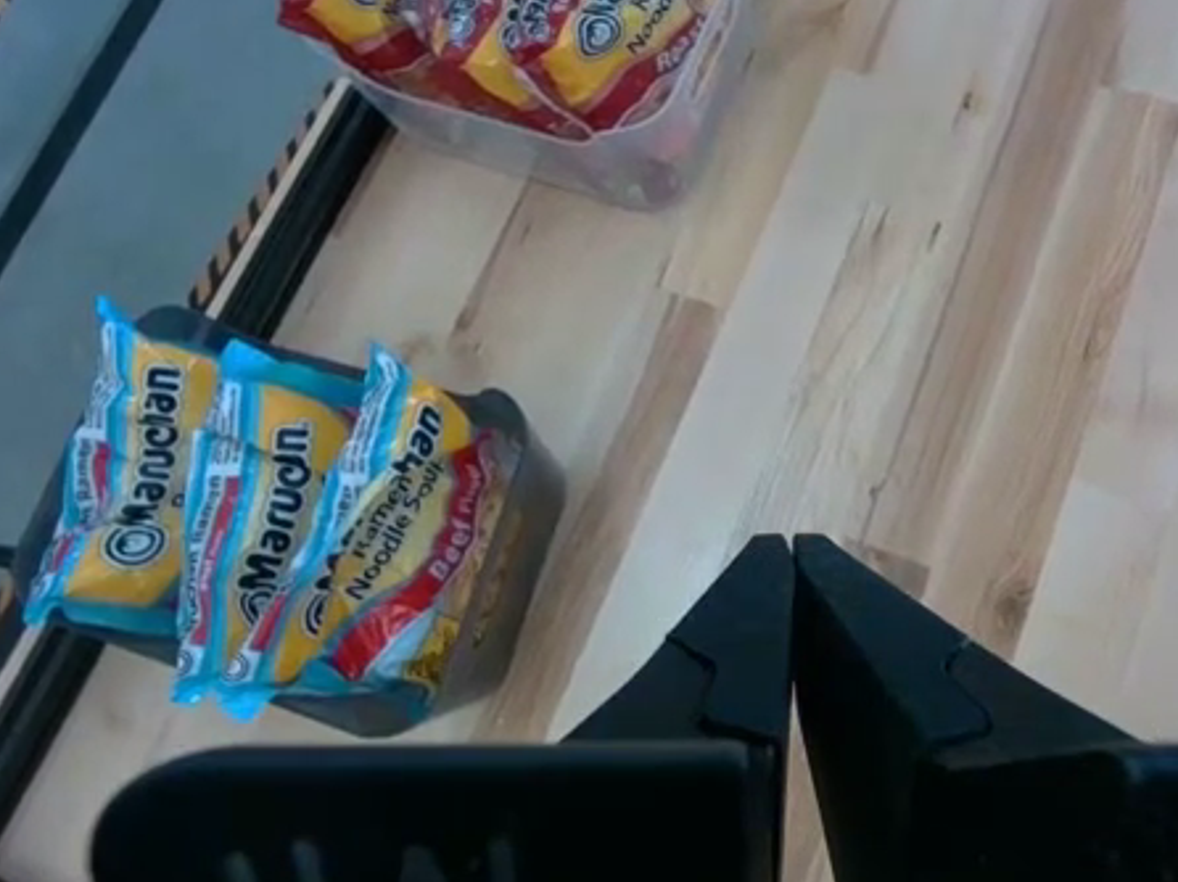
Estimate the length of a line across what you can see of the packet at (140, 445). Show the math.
Real size ≈ 11.4 cm
Opposite edges: (98, 624), (165, 344)
Size in pixels = √((165 - 98)² + (624 - 344)²) = 288 px
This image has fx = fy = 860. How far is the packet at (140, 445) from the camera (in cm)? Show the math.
Depth = focal length · real size / size in pixels = 860 · 11.4 / 288 = 34.0 cm
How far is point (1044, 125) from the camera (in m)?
0.43
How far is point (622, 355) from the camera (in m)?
0.43
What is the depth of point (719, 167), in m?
0.45
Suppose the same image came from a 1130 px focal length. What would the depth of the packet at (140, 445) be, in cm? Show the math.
Depth = focal length · real size / size in pixels = 1130 · 11.4 / 288 = 44.7 cm
